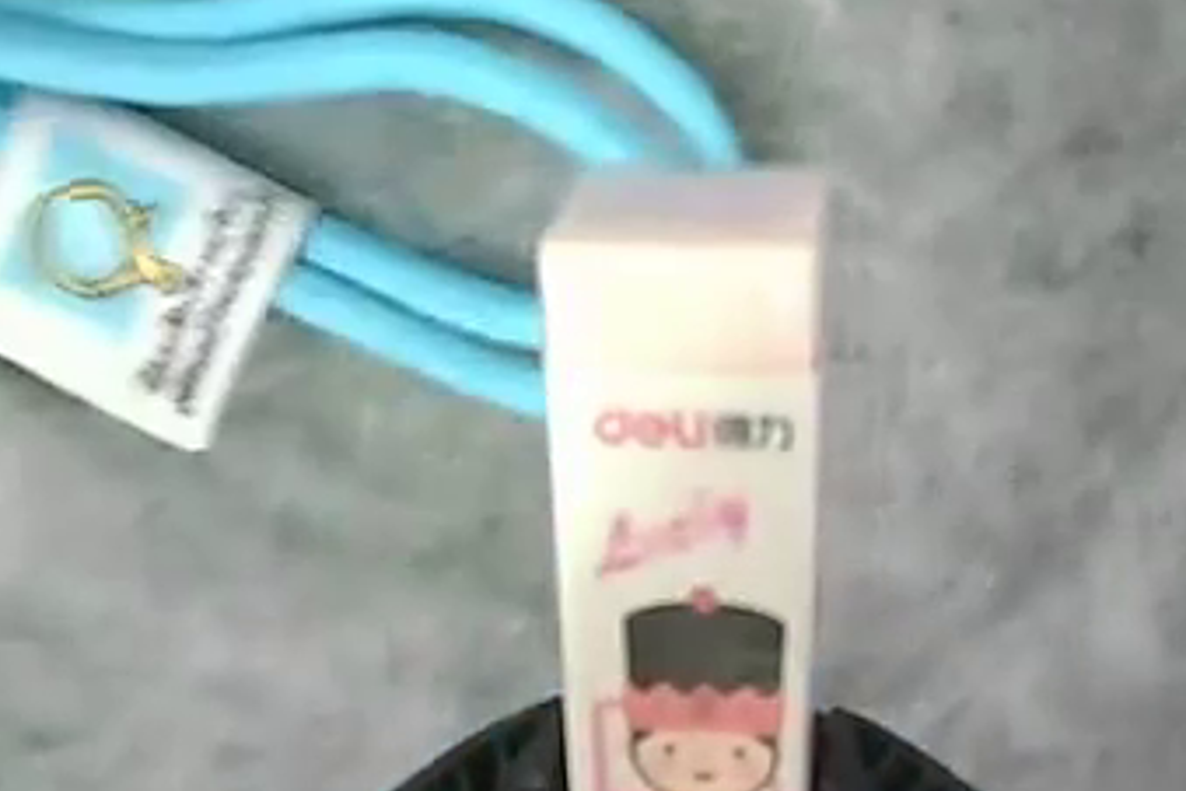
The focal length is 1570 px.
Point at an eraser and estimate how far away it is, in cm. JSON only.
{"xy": [680, 281], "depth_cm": 9.8}
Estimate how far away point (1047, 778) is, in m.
0.199
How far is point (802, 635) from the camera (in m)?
0.112
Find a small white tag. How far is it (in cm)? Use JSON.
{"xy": [120, 264], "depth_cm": 16.6}
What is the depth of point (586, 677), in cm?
11.4
